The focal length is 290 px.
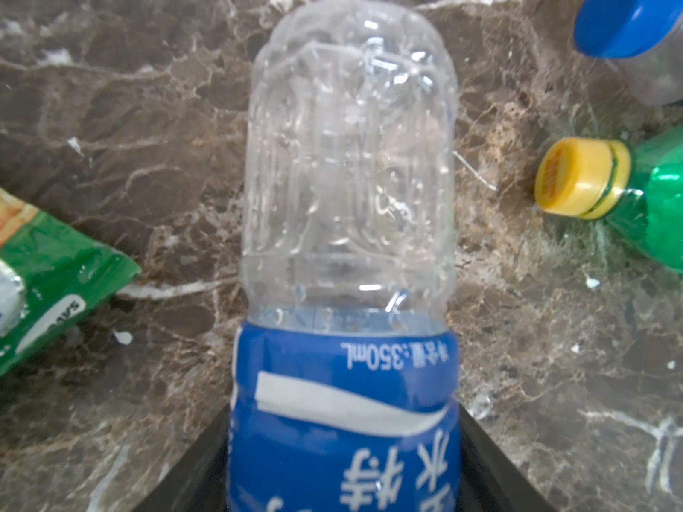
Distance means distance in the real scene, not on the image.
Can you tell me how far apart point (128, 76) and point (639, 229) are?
221 millimetres

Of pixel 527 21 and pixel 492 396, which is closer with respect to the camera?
pixel 492 396

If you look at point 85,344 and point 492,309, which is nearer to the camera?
point 85,344

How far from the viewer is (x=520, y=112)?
14.3 cm

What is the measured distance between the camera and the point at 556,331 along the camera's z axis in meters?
0.135

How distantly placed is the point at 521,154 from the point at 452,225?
0.052 metres

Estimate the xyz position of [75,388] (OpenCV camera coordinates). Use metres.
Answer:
(-0.097, 0.045, 0.105)

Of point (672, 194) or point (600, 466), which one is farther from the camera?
point (600, 466)

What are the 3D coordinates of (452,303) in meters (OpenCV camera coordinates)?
(0.050, 0.020, 0.129)

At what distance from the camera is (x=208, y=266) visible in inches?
4.53

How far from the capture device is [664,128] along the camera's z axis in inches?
6.12

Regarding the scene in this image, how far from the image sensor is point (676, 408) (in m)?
0.141

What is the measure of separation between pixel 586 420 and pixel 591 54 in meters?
0.155

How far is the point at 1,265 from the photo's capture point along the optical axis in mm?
86

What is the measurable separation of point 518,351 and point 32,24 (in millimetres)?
241

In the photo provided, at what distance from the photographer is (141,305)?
0.362 feet

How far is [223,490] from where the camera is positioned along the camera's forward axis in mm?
72
